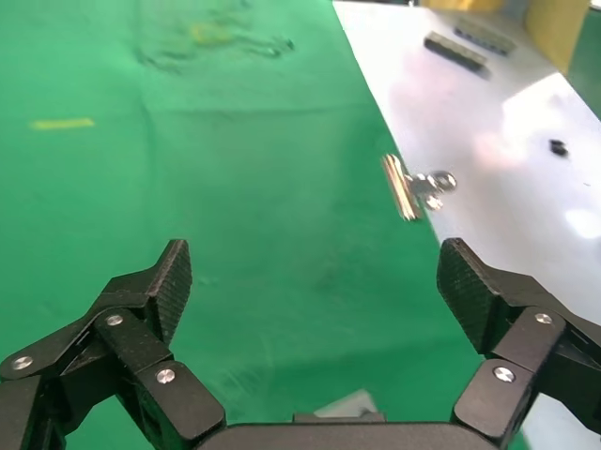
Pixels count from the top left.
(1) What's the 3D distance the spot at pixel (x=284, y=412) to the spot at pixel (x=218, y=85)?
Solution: 324 millimetres.
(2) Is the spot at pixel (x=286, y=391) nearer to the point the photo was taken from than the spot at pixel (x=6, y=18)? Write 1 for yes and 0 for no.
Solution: 1
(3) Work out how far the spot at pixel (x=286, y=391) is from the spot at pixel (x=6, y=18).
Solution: 470 millimetres.
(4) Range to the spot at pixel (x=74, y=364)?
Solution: 91 millimetres.
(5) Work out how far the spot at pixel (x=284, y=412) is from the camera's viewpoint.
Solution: 274 millimetres.
